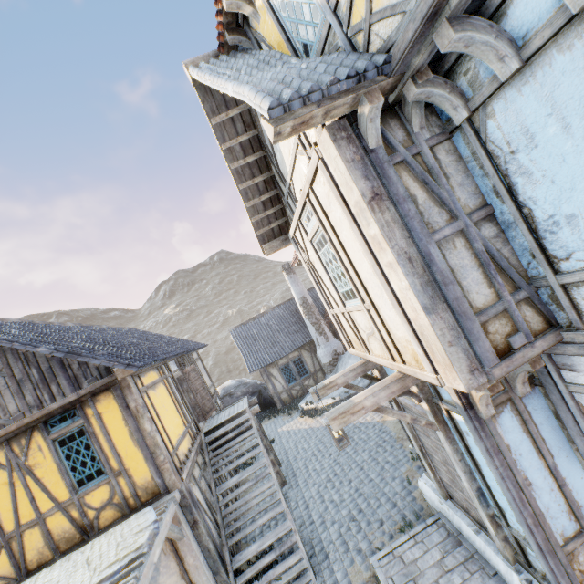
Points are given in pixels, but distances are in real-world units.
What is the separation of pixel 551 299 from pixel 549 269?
357 millimetres

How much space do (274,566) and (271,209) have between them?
875 centimetres

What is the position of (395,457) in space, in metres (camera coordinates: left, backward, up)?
(-3.16, -8.90, -5.05)

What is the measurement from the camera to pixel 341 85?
2494 mm

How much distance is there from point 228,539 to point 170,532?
2271 millimetres

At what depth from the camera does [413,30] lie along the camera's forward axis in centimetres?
225

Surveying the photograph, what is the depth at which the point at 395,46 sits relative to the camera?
2.44 metres

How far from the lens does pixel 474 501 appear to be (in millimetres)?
4160

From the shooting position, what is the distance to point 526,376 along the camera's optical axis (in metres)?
3.33

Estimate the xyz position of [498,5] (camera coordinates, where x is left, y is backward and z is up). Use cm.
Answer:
(-156, -220, 215)

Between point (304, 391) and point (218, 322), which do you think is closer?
point (304, 391)

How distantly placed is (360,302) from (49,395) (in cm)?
696

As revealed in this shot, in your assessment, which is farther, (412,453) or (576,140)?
(412,453)

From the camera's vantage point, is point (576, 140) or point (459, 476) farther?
point (459, 476)

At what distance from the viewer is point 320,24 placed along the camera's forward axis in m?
3.17

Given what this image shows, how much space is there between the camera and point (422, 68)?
2.62 meters

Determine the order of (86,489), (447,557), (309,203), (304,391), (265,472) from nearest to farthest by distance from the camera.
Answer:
(309,203) < (447,557) < (86,489) < (265,472) < (304,391)

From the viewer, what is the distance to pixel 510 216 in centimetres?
288

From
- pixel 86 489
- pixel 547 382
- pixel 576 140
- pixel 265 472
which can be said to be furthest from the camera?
pixel 265 472

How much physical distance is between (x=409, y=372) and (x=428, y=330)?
110cm

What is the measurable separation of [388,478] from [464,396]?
631 cm

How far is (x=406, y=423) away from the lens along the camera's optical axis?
5512mm

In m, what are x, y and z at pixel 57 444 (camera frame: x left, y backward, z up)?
(5.22, -6.48, -3.39)
